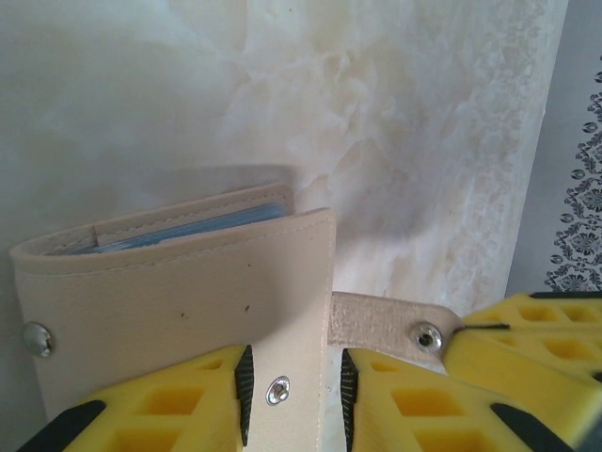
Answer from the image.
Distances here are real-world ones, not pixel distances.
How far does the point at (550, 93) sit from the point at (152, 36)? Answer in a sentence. The segment joining the point at (152, 36) and the point at (550, 93) has a length of 21.5in.
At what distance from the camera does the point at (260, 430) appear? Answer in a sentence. Along the camera's viewing axis, the point at (260, 430) is 4.0in out.
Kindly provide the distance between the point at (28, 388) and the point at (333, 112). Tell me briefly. Straight-line distance, the point at (28, 388) to the point at (333, 112): 4.5in.
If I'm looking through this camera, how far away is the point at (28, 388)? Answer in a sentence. Judging by eye, the point at (28, 388) is 2.9in from the camera.
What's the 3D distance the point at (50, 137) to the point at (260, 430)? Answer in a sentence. The direct distance between the point at (50, 137) and the point at (260, 430) works out to 3.4in.
